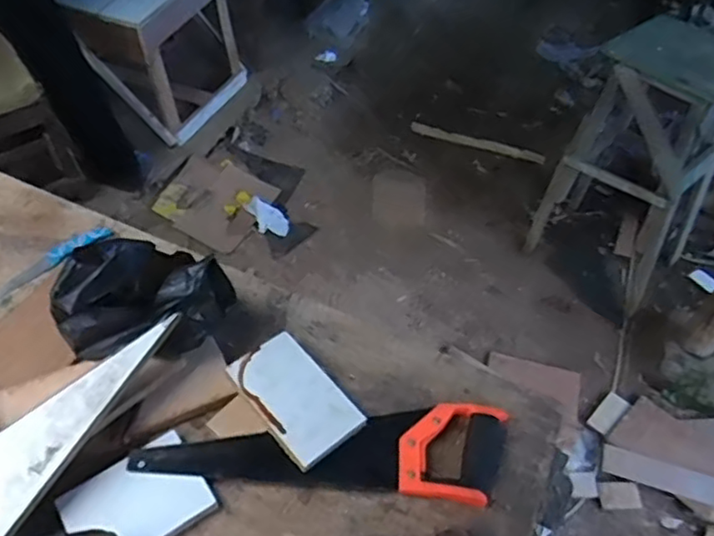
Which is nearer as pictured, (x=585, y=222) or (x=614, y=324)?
(x=614, y=324)

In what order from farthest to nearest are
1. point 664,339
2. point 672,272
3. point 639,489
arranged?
point 672,272 > point 664,339 > point 639,489

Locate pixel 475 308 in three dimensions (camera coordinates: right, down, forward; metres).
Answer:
(0.336, 0.115, 1.830)

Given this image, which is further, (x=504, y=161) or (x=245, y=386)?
(x=504, y=161)

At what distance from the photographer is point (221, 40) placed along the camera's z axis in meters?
2.274

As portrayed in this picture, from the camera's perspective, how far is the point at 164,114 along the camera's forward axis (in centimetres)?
208.1

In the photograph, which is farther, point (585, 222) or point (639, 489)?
point (585, 222)

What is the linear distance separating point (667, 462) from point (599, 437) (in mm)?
161

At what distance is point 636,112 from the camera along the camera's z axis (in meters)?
1.610

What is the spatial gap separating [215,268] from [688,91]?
120.4cm

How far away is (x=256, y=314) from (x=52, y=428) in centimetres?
29.5

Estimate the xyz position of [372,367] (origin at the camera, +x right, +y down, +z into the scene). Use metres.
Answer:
(0.020, 0.131, 0.844)

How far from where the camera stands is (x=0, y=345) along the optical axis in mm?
831

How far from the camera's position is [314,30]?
2513 millimetres

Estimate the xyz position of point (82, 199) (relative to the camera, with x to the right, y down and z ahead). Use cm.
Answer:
(-83.4, -20.6, 195.2)

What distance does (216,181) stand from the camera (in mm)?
2111

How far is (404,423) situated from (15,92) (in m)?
1.485

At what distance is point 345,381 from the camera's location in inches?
32.58

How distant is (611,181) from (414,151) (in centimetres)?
76.3

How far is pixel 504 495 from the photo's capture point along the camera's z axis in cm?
74.9

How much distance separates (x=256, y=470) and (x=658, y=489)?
3.872ft

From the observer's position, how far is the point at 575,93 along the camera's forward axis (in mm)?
2389

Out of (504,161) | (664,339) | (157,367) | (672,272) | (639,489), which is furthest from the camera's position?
(504,161)
